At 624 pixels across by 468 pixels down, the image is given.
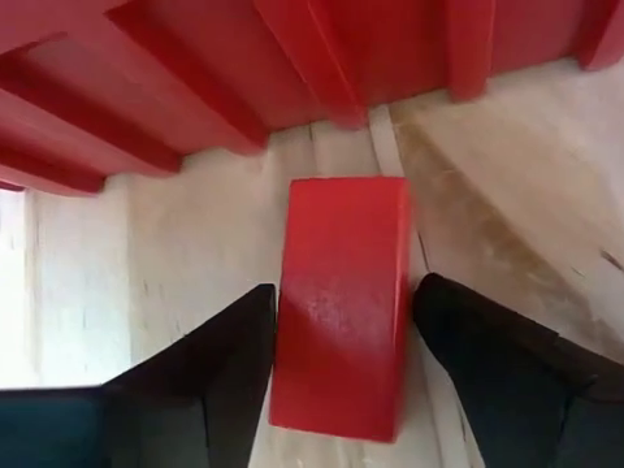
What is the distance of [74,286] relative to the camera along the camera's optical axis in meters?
0.143

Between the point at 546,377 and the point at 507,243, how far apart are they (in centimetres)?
4.9

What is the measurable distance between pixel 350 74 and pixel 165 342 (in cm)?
9.4

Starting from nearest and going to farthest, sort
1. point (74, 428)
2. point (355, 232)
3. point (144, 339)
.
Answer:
point (74, 428) < point (355, 232) < point (144, 339)

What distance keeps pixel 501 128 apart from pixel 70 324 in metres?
0.146

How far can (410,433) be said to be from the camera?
0.342ft

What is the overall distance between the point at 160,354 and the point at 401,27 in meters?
0.078

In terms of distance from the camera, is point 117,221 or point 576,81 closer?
point 576,81

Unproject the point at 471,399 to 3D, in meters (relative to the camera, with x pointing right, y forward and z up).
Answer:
(0.033, 0.085, -0.034)

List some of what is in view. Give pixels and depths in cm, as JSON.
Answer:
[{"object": "red block", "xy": [341, 306], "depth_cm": 10.1}]

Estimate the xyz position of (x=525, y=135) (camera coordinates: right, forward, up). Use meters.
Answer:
(0.056, 0.107, 0.026)

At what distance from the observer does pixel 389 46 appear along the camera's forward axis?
0.093 meters

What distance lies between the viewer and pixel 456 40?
0.088 m

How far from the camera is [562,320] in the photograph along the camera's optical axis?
0.319 ft

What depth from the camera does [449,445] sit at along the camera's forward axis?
0.331 ft

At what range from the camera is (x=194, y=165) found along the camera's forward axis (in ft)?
0.450

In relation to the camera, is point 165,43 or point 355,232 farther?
point 355,232

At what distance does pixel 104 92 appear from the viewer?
9.7 cm
